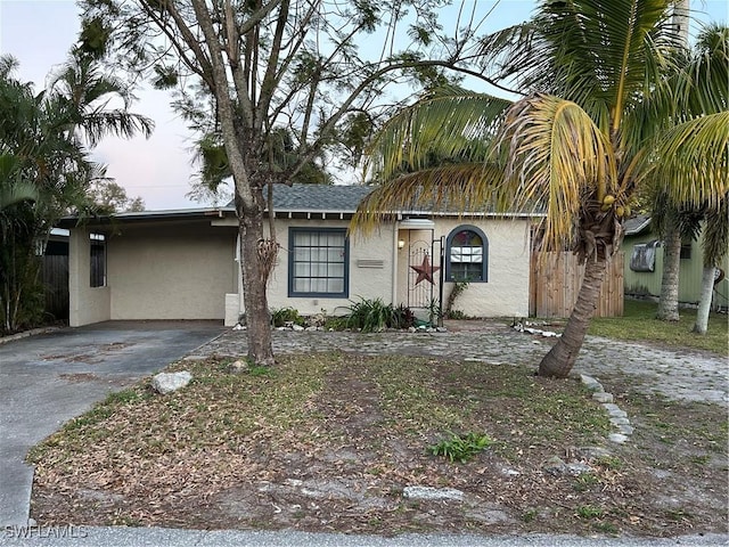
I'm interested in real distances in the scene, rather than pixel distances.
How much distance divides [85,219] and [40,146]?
1.95 meters

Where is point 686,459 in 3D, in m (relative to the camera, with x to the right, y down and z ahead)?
(2.57, 1.49, 4.09)

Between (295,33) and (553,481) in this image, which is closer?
(553,481)

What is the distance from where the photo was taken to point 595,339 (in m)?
10.4

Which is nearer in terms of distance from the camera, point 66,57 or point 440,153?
point 440,153

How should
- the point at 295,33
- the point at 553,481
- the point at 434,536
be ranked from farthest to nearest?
the point at 295,33, the point at 553,481, the point at 434,536

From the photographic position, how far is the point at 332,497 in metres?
3.41

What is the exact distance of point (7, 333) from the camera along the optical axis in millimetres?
10102

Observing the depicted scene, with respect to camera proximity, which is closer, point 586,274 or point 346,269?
point 586,274

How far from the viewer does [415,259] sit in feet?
43.8

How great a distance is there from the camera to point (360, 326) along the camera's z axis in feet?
37.2

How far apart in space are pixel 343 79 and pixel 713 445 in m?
7.50

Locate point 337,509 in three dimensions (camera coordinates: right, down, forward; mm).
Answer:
(-169, 1495, 3242)

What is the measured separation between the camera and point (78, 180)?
35.5ft

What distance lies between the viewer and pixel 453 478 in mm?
3689

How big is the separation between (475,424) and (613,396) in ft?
7.21

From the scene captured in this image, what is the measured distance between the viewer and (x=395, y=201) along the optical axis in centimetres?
635

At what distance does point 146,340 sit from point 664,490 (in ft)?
29.7

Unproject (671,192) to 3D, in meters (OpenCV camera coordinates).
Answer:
(2.96, -0.79, 4.94)

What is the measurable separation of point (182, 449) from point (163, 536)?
1245 millimetres

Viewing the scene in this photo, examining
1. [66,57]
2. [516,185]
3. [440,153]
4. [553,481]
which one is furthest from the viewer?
[66,57]

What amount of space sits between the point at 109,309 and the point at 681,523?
1370cm

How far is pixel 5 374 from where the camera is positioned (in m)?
6.91
